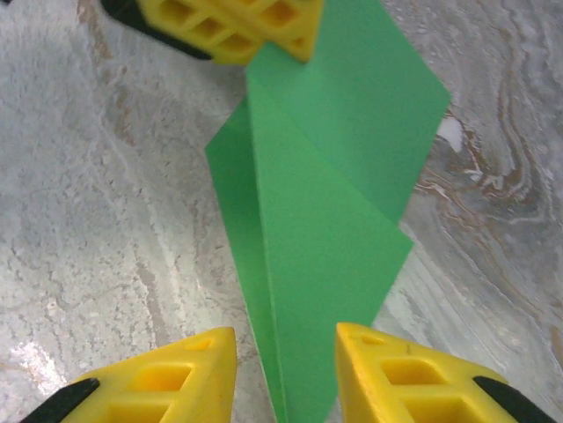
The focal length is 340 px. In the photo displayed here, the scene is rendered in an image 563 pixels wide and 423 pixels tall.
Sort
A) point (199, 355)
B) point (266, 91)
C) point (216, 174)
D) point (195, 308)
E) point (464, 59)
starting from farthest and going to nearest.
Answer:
point (464, 59) → point (216, 174) → point (195, 308) → point (266, 91) → point (199, 355)

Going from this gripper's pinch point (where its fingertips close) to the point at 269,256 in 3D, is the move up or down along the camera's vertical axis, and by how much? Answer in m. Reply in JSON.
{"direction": "up", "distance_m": 0.020}

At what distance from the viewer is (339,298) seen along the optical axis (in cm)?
13.4

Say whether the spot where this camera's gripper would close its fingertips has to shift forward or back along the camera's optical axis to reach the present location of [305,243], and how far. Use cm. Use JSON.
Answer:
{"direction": "forward", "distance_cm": 3.2}

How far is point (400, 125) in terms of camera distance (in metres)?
0.167

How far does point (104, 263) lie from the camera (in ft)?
0.471

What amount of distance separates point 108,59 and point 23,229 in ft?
0.317

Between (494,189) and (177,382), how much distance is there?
0.568 ft

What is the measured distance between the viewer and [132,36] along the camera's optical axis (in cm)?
18.7

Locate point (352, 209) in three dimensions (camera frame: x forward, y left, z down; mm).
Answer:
(139, -28, -1)

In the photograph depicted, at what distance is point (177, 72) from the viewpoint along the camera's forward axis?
18.1 centimetres

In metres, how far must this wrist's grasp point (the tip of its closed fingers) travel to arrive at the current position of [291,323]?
0.031

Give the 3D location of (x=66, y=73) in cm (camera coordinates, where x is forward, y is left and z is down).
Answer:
(17.5, 11.1, -7.1)

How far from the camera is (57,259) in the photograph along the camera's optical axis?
14.2cm

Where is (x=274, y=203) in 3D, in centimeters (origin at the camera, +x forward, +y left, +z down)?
(11.9, 0.3, -0.3)

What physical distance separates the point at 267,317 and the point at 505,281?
111 mm

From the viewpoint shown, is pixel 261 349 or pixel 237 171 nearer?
pixel 261 349

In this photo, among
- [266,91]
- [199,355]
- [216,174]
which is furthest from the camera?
[216,174]

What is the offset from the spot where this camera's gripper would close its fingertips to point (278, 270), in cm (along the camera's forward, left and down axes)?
(2.7, 0.3, -1.5)

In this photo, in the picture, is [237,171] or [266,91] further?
[237,171]

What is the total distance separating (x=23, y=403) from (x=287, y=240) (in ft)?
0.369

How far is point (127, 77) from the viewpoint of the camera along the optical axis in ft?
0.582

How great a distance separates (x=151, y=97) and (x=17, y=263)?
9.6cm

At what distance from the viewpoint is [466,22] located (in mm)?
217

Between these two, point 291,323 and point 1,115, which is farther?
point 1,115

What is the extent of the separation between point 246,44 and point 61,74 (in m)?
0.115

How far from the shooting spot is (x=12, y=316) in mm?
133
